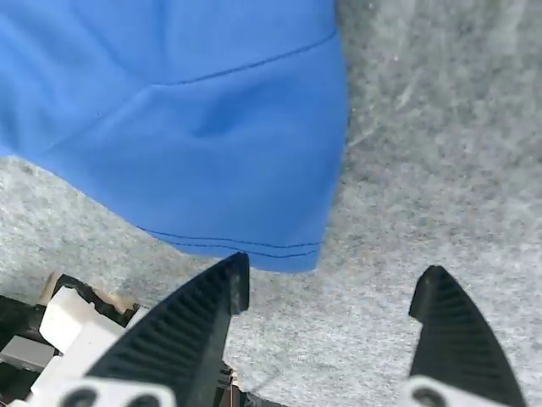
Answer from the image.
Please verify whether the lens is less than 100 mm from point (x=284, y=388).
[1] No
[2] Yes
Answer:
1
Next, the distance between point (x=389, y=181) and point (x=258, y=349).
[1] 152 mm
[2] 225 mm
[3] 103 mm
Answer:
1
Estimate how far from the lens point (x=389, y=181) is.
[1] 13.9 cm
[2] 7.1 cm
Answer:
1
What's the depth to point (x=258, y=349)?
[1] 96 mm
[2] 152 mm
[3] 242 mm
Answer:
3
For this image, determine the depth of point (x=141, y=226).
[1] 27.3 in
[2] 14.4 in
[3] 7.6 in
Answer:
3
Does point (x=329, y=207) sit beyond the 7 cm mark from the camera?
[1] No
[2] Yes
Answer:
2
